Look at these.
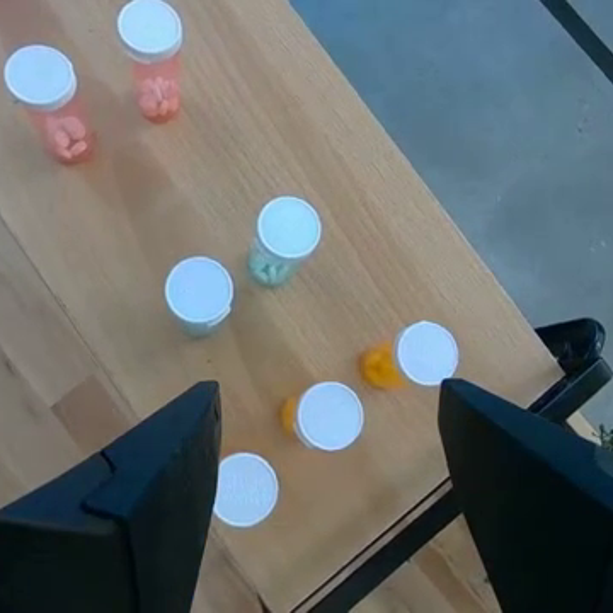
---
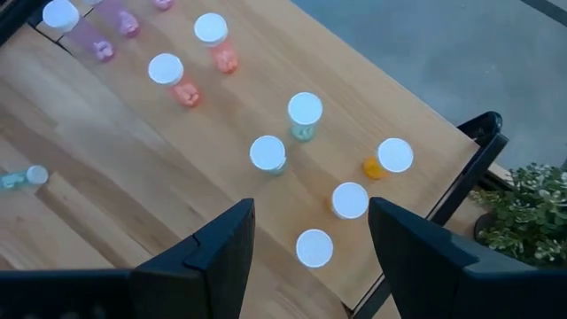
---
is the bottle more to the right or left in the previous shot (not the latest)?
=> left
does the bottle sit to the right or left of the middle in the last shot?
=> left
